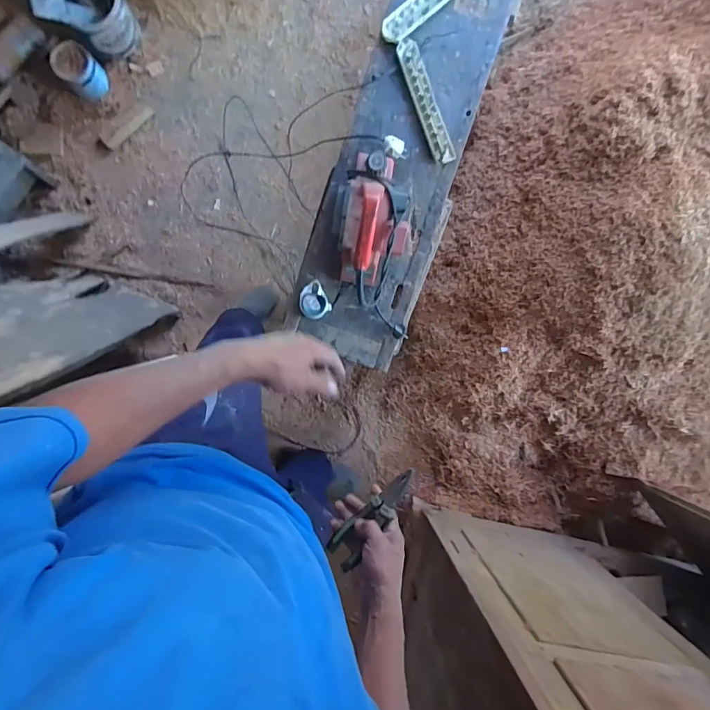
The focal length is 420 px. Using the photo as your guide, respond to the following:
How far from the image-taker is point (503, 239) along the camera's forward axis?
125.5 centimetres

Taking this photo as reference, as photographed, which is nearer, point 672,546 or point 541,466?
point 541,466

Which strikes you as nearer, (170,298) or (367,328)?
(367,328)

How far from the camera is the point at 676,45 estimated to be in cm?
119.4

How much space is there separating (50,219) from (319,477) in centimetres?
117.1

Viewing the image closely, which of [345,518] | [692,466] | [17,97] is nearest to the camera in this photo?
[345,518]

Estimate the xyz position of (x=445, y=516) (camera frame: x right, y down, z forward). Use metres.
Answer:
(0.271, 0.491, 1.255)

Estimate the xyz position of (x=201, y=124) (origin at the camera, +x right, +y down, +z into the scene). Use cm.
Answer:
(-51.4, -76.7, 144.5)

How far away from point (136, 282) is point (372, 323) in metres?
0.927

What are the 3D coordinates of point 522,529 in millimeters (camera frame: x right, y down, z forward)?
(537, 562, 1337)

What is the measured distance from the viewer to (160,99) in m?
1.437

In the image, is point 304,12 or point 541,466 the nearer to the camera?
point 541,466

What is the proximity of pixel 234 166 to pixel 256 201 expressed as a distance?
0.134 metres

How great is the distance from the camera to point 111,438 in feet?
1.209

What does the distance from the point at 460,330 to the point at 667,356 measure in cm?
54.9

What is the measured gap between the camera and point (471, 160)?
1340mm

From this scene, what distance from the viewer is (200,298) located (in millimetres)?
1439

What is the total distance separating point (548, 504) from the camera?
133.8cm

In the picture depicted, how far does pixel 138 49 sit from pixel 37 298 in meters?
0.896

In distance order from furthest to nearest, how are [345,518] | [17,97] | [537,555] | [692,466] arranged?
[17,97]
[692,466]
[537,555]
[345,518]

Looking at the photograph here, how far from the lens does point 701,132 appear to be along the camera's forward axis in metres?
1.122

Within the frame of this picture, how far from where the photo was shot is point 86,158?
1448 mm

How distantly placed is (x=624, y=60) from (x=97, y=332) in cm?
159.2
